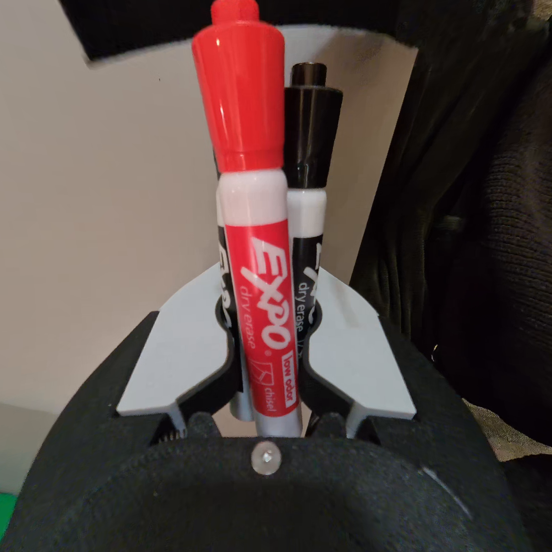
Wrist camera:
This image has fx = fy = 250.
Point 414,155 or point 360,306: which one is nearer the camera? Point 360,306.
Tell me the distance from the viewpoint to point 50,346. 195mm.
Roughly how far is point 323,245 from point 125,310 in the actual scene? 165mm.
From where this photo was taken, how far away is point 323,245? 205mm.
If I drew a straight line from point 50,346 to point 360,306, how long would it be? 237mm.
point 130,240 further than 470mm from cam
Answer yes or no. No.
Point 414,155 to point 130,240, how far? 280mm.
